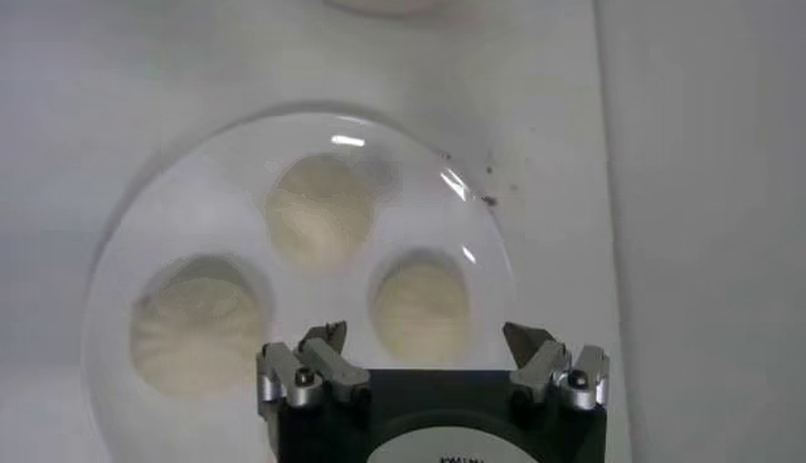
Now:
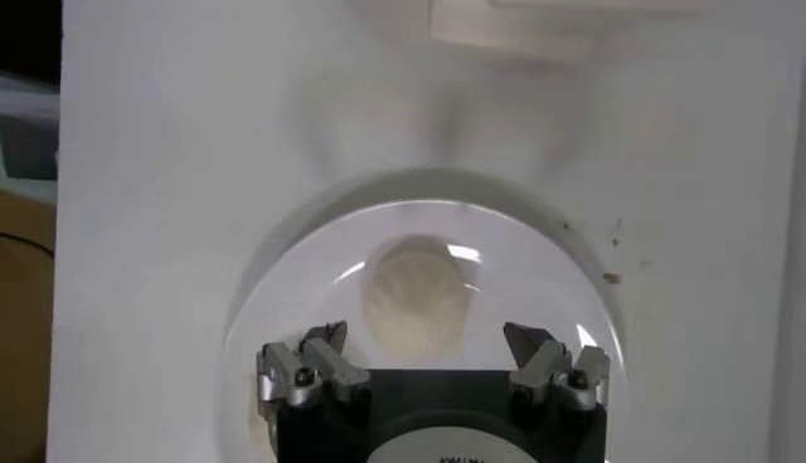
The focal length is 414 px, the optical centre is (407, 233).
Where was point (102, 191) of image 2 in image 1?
out of view
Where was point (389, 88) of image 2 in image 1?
[281, 27]
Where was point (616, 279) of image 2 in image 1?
[494, 202]
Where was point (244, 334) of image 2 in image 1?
[125, 256]
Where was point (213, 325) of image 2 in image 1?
[80, 260]
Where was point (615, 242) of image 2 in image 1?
[489, 170]
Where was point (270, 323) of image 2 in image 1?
[157, 246]
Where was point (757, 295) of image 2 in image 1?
[597, 214]
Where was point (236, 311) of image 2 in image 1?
[111, 242]
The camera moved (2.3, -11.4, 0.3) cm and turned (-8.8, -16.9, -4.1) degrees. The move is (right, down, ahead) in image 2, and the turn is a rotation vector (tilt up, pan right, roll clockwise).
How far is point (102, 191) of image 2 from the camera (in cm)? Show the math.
Same point in image 1: out of view, so can't triangulate
Depth by eye: about 31.8 cm
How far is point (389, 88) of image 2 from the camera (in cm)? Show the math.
Same point in image 1: (281, 27)
Lens distortion: small
With the camera's turn undone = (281, 27) rotated by (8.8, 16.9, 4.1) degrees = (419, -54)
Disparity in y = -54 - 88 = -142 px
Pixels from centre = -54 - 233 = -287 px
Depth = (focal length * move down - pixels from centre * move ahead) / disparity = (414 * (-11.4) - (-287) * 0.3) / (-142) = (-4719.6 - (-86.1)) / (-142) = -4633.5 / (-142) = 32.6 cm
